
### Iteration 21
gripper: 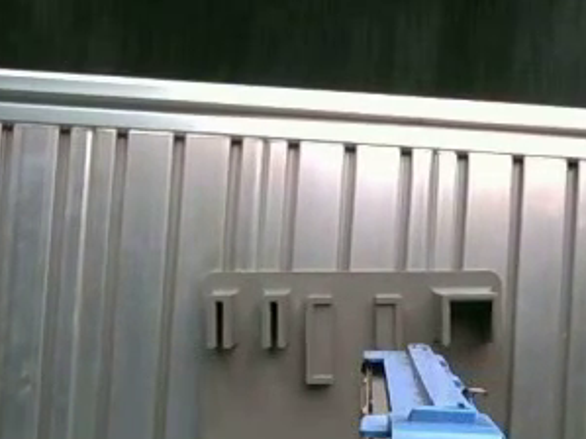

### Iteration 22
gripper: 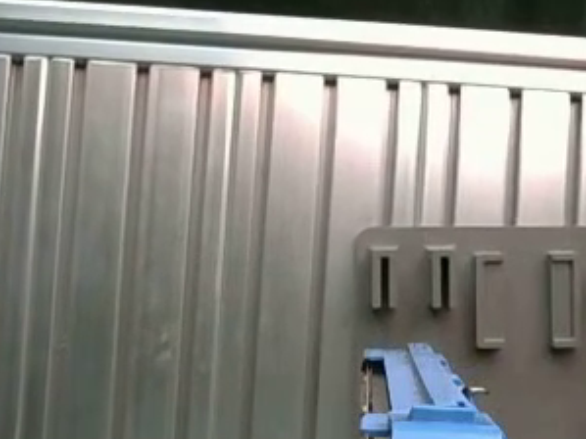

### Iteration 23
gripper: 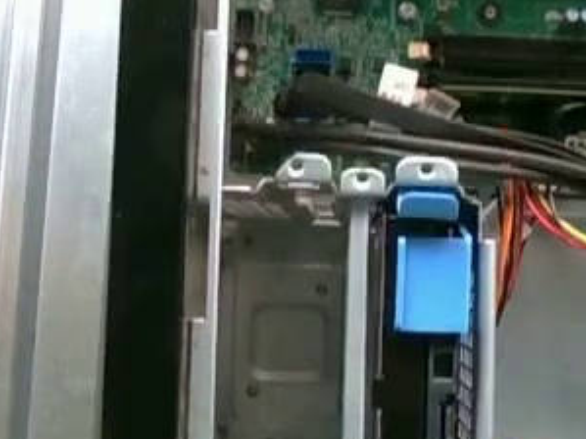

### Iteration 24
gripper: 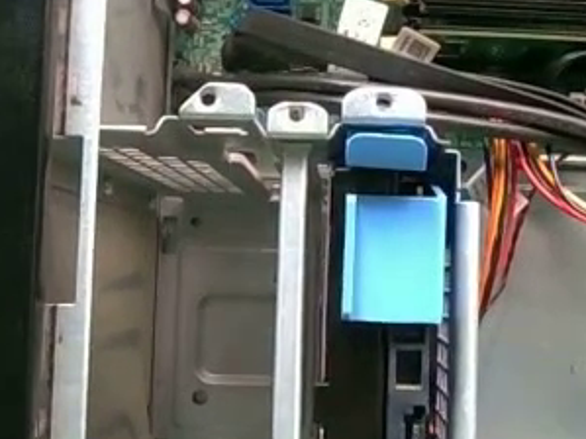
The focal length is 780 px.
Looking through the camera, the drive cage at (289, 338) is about 16 cm away.
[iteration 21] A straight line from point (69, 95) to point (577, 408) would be 42 cm long.
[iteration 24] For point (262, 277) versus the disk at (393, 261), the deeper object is point (262, 277).
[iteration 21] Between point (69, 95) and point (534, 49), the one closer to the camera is point (69, 95).
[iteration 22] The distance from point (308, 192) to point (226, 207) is 5 cm.
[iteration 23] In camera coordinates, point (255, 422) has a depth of 36 cm.
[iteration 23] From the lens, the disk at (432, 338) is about 21 cm away.
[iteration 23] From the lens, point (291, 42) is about 36 cm away.
